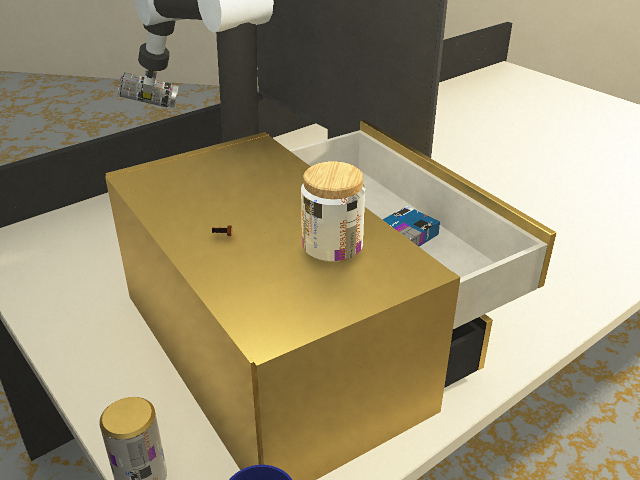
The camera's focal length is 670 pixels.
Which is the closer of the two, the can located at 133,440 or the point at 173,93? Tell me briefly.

The can located at 133,440, it seems.

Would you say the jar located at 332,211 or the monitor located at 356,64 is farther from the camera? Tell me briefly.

The monitor is further away.

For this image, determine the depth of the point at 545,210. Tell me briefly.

Maybe 143.6 cm.

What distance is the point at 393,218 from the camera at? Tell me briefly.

Around 110.8 cm.

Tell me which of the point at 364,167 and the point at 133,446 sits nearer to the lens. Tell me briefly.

Should be the point at 133,446.

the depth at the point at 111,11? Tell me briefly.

Estimated at 373.6 cm.

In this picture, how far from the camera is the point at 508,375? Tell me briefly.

The depth is 103.0 cm.

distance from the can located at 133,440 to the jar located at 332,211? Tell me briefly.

Approximately 36.0 cm.

